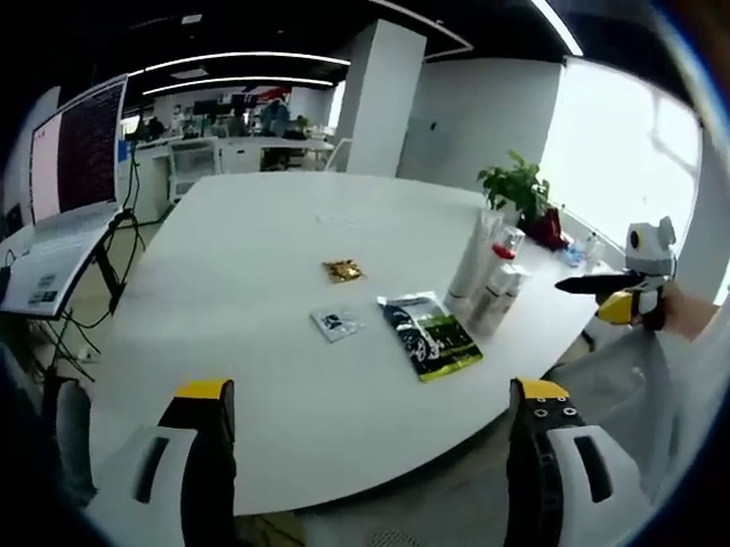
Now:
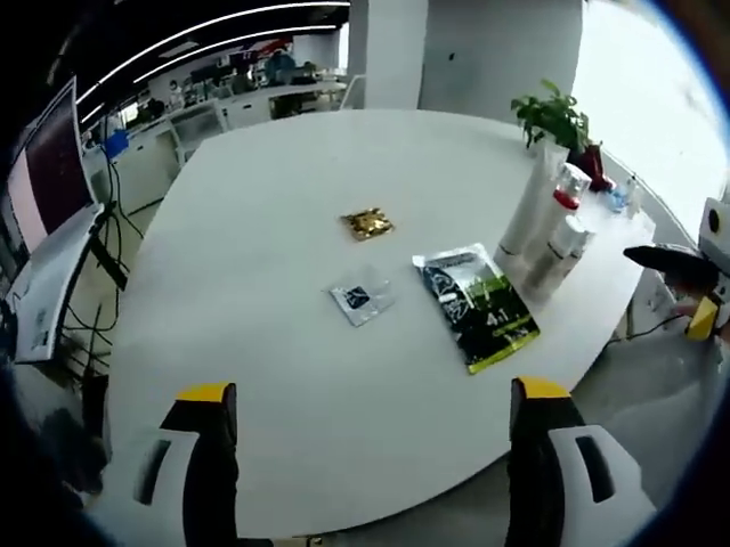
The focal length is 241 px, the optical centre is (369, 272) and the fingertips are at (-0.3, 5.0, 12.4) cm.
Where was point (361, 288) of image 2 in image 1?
[336, 316]
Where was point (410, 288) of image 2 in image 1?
[374, 319]
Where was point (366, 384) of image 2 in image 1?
[338, 383]
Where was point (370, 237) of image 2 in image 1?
[344, 281]
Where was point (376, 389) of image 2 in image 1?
[346, 387]
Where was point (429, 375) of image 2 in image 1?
[388, 380]
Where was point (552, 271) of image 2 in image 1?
[491, 308]
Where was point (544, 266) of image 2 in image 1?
[484, 303]
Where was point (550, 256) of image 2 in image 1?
[488, 296]
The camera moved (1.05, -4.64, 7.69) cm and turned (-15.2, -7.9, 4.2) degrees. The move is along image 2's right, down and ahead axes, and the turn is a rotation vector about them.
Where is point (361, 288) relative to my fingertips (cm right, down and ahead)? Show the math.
Same point in image 1: (336, 316)
Lens distortion: small
Without the rotation = (336, 316) rotated by (15.2, 7.9, -4.2) degrees = (371, 252)
Disparity in y = 252 - 288 = -36 px
Pixels from centre = 252 - 272 = -20 px
Depth = (focal length * move down - pixels from centre * move ahead) / disparity = (241 * (-4.64) - (-20) * 7.69) / (-36) = (-1118.24 - (-153.8)) / (-36) = -964.44 / (-36) = 26.8 cm
Right of the camera = (x - centre x) * depth / focal length = (361 - 369) * 26.8 / 241 = -0.9 cm
Down from the camera = (y - centre y) * depth / focal length = (288 - 272) * 26.8 / 241 = 1.8 cm
Offset = (right, down, depth) - fingertips = (-0.9, 1.8, 26.8) - (-0.3, 5.0, 12.4) = (-0.6, -3.2, 14.4) cm
If I closed now, would that point be between the fingertips? no
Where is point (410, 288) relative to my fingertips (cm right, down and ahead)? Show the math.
Same point in image 1: (374, 319)
Lens distortion: small
Without the rotation = (374, 319) rotated by (15.2, 7.9, -4.2) degrees = (408, 253)
Disparity in y = 253 - 288 = -35 px
Pixels from centre = 253 - 272 = -19 px
Depth = (focal length * move down - pixels from centre * move ahead) / disparity = (241 * (-4.64) - (-19) * 7.69) / (-35) = (-1118.24 - (-146.11)) / (-35) = -972.13 / (-35) = 27.8 cm
Right of the camera = (x - centre x) * depth / focal length = (410 - 369) * 27.8 / 241 = 4.7 cm
Down from the camera = (y - centre y) * depth / focal length = (288 - 272) * 27.8 / 241 = 1.8 cm
Offset = (right, down, depth) - fingertips = (4.7, 1.8, 27.8) - (-0.3, 5.0, 12.4) = (5.0, -3.2, 15.4) cm
If I closed now, would that point be between the fingertips? no
